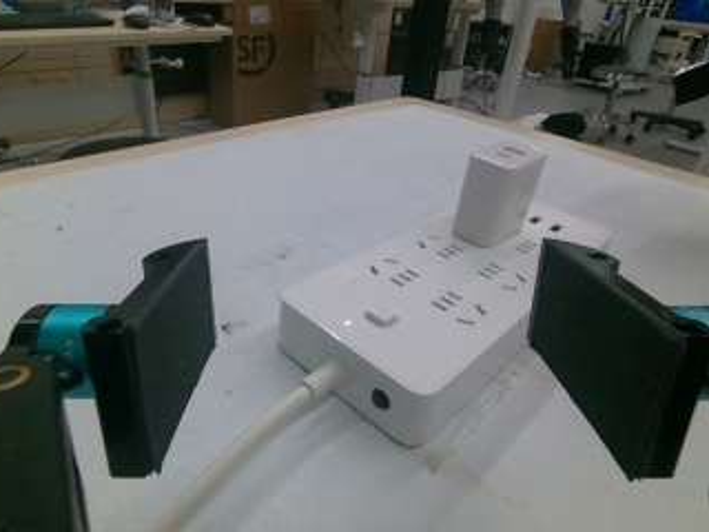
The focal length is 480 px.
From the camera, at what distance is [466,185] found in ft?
0.89

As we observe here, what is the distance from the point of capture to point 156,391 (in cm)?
7.8

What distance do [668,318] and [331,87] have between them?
309.2 centimetres

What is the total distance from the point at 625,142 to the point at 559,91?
0.66 m

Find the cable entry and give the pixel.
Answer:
[331, 375]

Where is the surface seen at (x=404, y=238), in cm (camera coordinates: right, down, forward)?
(2.8, -1.6, 28.0)

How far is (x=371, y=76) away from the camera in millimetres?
2269

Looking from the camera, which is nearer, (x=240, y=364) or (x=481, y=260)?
(x=240, y=364)

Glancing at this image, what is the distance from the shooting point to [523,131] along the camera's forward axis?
0.62 metres

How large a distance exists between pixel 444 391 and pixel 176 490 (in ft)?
0.34

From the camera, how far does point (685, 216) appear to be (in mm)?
434

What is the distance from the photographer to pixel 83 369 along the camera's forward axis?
7.7cm

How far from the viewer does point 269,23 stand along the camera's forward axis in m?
2.42

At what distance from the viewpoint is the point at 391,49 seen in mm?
2385

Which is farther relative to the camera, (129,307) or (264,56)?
(264,56)

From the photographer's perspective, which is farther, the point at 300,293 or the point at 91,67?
the point at 91,67

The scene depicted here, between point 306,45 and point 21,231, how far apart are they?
2621 millimetres

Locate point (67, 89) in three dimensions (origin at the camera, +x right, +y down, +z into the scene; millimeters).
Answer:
(-980, -601, 1582)
